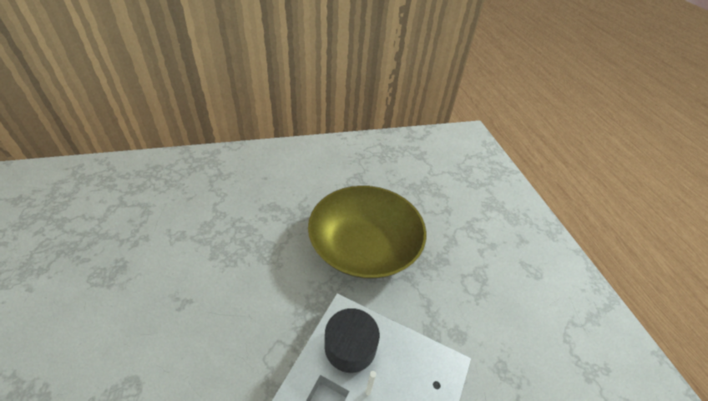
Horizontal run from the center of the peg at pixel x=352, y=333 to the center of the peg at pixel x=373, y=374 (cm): 4.1 cm
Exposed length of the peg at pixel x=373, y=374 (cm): 4.1 cm
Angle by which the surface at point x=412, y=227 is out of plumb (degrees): 39 degrees
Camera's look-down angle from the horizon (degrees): 46 degrees
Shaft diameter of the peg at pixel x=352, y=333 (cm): 4.6 cm
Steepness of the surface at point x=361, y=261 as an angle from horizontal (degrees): 1 degree
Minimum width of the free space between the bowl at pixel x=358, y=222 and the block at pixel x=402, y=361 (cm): 2.1 cm
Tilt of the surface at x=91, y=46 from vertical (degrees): 0 degrees
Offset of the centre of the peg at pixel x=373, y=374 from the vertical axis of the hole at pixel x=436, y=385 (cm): 5.8 cm
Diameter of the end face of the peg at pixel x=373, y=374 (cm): 0.5 cm
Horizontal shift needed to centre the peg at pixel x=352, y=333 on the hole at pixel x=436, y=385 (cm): 7.8 cm
